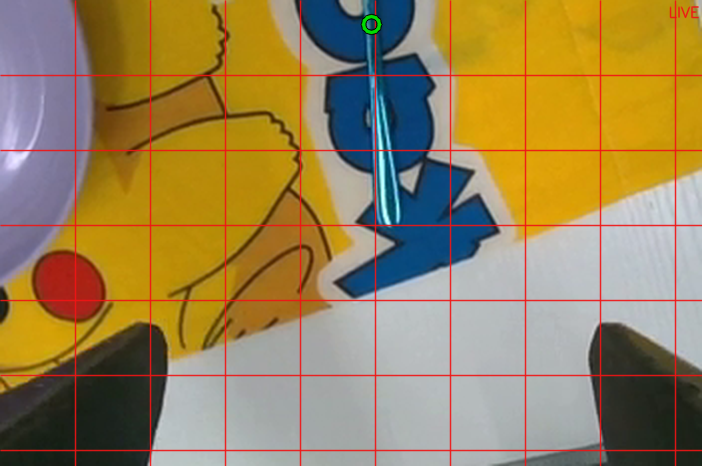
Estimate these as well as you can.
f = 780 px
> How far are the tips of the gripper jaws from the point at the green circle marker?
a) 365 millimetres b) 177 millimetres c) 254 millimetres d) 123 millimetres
b) 177 millimetres
